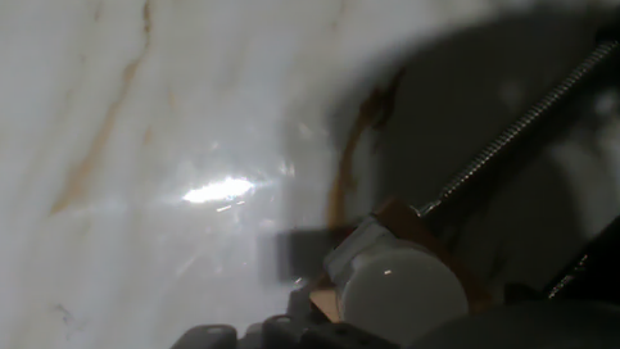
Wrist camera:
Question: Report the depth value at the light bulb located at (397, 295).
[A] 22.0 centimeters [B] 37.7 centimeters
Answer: [A] 22.0 centimeters

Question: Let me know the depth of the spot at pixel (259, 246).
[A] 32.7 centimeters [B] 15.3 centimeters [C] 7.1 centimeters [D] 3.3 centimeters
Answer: [A] 32.7 centimeters

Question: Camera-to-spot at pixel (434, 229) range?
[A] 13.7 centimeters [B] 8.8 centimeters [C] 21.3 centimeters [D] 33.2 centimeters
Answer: [D] 33.2 centimeters

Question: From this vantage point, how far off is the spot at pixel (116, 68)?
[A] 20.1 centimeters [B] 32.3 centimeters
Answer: [B] 32.3 centimeters

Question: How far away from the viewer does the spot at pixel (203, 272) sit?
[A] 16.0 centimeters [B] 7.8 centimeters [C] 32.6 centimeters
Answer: [C] 32.6 centimeters

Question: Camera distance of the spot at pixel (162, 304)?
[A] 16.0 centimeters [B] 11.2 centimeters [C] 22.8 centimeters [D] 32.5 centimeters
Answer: [D] 32.5 centimeters

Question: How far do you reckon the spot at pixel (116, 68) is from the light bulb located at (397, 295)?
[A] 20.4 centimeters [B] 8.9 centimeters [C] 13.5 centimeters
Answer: [A] 20.4 centimeters

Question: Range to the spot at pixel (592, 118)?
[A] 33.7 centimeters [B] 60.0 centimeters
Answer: [A] 33.7 centimeters

